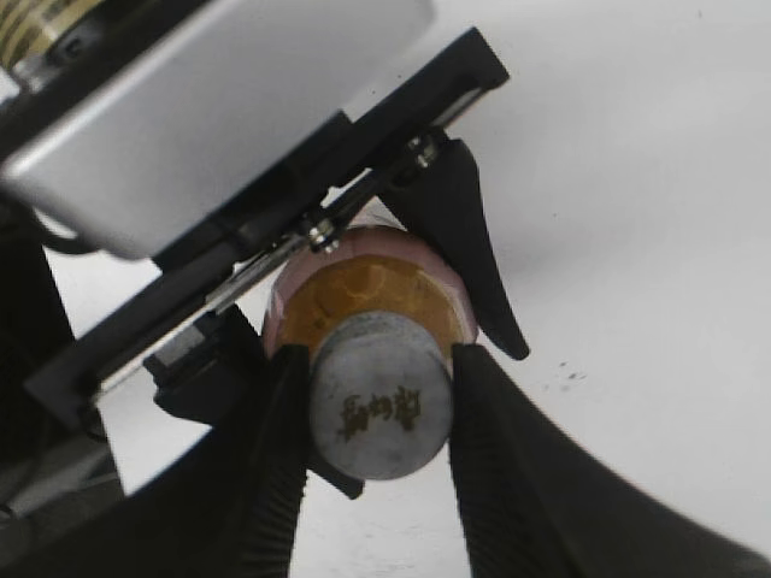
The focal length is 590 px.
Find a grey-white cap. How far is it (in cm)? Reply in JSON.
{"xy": [381, 388], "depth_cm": 11.1}
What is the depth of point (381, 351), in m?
0.111
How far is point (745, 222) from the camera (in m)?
0.341
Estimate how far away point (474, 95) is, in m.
0.174
